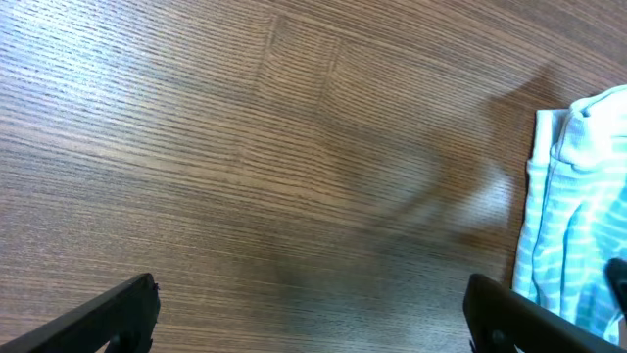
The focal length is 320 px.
Prompt: Of the spot at (563,88) and the spot at (168,310), which is a longer way from the camera?
Response: the spot at (563,88)

Prompt: Depth to the spot at (361,45), please. A rough figure will do. Write numbers in words.
Response: eighteen centimetres

Prompt: From where this photo was taken, how far away is the spot at (244,243)? A rough figure will do. Write numbers in words.
Response: nineteen centimetres

Prompt: What's the depth of the spot at (277,110) in this frame? A rough figure will do. Write numbers in words.
Response: eighteen centimetres

Prompt: Roughly how far is the spot at (244,243) from the spot at (246,79) in the actual scene? A rough figure will do. Write numbers in words.
Response: nine centimetres

Prompt: Distance of the spot at (246,79) from the lens? A rough figure will do. Write numbers in words.
Response: seventeen centimetres

Prompt: i need the depth for the spot at (162,38)
A rough figure will do. Write numbers in words.
Response: sixteen centimetres

